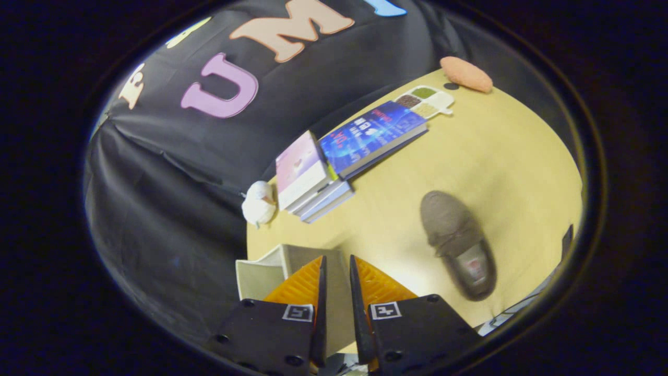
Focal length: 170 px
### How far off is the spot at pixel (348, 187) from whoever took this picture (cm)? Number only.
39.6

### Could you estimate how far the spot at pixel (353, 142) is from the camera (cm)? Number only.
40.9

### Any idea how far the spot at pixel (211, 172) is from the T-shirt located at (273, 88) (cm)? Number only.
T-shirt not visible

